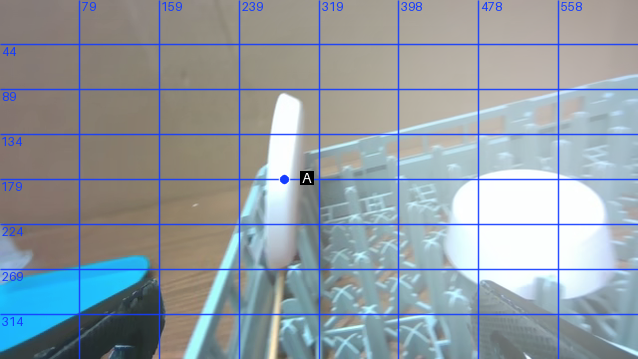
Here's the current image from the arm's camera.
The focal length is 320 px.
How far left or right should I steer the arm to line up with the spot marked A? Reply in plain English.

Seen from the wrist camera, the spot marked A is offset from the fingertips by 2.7 cm left.

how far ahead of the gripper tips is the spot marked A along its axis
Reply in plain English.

Along the tool axis, the spot marked A sits beyond the tool tip by 16.5 cm.

